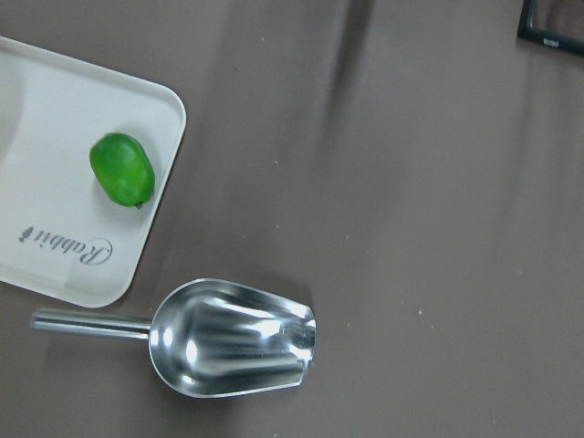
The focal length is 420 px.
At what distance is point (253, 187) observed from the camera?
41.6 centimetres

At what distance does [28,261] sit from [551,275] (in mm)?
506

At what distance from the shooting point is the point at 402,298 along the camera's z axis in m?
0.409

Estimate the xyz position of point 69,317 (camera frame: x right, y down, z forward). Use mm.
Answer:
(-182, 81, 344)

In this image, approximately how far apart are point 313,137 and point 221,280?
0.170 meters

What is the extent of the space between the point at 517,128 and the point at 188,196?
344 millimetres

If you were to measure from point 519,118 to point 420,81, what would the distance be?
0.363 feet

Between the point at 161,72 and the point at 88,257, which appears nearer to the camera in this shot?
the point at 88,257

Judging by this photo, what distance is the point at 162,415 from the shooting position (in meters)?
0.384

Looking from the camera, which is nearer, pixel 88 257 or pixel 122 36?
pixel 88 257

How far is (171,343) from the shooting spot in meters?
0.361

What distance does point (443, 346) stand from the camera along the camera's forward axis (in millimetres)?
404

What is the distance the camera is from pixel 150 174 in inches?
15.04

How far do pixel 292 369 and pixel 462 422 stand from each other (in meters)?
0.168

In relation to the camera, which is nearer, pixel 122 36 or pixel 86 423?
pixel 86 423

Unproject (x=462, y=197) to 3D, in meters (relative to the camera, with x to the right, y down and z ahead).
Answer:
(0.170, -0.020, 0.425)

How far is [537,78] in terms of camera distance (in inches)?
17.56

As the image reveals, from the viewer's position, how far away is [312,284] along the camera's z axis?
407mm

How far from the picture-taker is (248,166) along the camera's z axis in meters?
0.419

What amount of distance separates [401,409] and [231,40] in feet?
1.314

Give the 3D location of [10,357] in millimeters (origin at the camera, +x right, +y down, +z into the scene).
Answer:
(-259, 128, 385)
